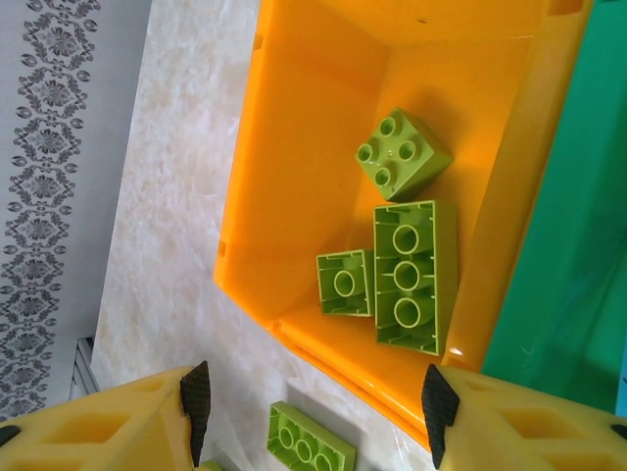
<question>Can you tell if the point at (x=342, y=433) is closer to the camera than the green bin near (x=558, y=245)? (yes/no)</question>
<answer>no</answer>
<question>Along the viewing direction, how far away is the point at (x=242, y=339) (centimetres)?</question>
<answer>It's about 29.5 cm away.</answer>
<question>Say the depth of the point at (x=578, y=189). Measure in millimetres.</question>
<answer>The depth is 78 mm.</answer>
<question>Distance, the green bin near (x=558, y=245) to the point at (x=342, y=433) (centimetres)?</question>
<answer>Close to 18.5 cm.</answer>
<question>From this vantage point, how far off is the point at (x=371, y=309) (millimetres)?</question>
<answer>Around 180 mm.</answer>
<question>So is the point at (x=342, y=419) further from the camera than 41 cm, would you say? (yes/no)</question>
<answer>no</answer>
